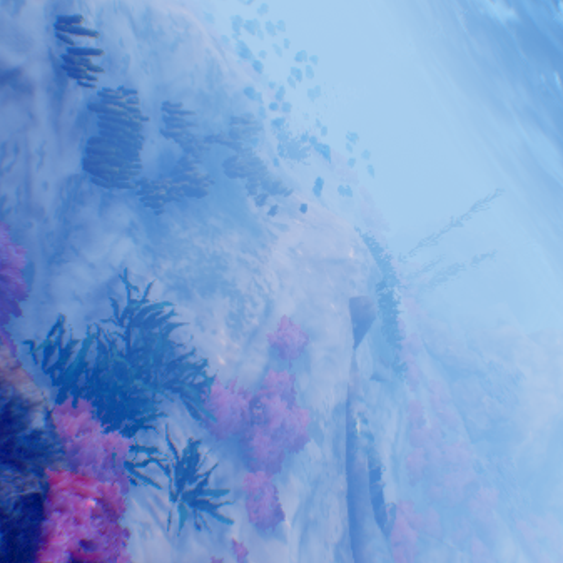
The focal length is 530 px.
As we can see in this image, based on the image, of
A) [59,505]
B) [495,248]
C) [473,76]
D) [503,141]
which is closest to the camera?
[59,505]

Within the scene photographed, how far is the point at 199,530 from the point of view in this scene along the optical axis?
9809 mm

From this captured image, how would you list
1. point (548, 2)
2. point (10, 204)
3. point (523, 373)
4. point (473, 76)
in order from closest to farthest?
point (10, 204), point (548, 2), point (523, 373), point (473, 76)

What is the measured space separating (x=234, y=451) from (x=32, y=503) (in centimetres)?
715

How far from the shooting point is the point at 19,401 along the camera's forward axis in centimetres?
612

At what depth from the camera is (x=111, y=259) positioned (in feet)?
38.6

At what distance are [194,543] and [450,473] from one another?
16.4 metres

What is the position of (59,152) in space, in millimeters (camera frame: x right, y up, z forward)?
(-3919, 2334, 9799)

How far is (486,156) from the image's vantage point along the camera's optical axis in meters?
48.1

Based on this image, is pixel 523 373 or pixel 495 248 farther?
pixel 495 248

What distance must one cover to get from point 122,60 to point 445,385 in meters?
21.8

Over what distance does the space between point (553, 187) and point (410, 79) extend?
49.0 m

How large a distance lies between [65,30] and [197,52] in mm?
7488

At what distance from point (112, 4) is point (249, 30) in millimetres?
11968

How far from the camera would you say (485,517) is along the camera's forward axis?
23.1 meters

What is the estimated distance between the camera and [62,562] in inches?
194

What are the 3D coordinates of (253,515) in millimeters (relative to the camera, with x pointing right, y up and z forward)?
(-520, -4699, 11267)

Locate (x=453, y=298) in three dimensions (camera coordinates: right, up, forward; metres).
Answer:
(16.18, -1.43, 48.82)

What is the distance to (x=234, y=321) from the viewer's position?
46.6ft

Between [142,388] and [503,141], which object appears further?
[503,141]

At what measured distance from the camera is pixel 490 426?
25.8 m

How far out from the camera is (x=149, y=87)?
540 inches

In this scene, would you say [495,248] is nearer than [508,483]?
No
